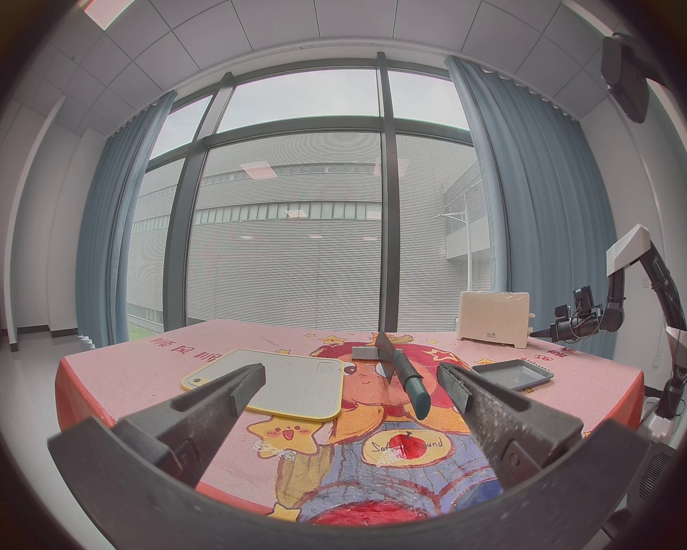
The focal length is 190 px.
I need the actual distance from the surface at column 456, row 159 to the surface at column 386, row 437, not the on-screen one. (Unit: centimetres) Around 147.7 cm.
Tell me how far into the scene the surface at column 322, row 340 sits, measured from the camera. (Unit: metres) Depth: 0.536 m.
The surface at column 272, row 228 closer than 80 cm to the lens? No
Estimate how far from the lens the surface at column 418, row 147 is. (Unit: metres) I'd estimate 1.059 m.
